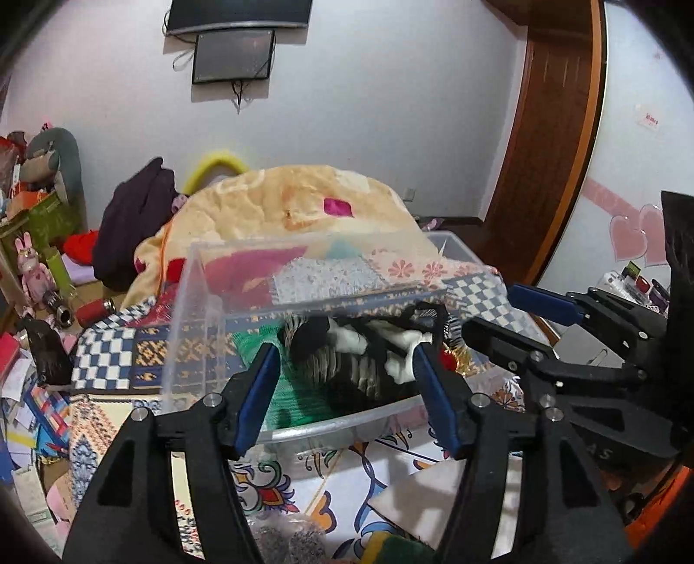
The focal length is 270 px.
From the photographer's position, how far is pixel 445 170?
1.833 metres

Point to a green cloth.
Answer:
(299, 391)

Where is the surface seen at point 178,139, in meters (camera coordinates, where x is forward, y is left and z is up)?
(1.064, 0.899, 0.748)

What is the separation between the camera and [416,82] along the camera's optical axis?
1.313m

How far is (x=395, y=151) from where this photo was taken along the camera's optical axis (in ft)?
5.247

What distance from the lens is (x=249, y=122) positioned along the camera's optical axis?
1.178 meters

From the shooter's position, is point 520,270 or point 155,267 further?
point 520,270

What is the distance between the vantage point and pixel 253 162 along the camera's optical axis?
132.8 centimetres

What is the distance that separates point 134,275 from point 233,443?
2.386 ft

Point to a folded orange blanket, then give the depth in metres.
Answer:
[304, 203], 0.700 metres

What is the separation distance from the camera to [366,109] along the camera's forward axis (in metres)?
1.354

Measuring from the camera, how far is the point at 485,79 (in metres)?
1.400

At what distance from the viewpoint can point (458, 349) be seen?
0.703 ft

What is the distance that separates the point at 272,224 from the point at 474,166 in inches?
76.07

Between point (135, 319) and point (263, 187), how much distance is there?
52.7 cm

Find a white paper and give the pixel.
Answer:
(417,495)

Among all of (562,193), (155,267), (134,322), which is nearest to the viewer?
(134,322)

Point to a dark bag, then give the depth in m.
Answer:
[130,225], 0.536 m

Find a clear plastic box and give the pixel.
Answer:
(204, 303)

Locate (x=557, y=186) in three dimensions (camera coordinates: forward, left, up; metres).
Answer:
(1.406, -1.524, 0.682)

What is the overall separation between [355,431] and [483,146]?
2332 mm

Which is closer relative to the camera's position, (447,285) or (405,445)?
(405,445)
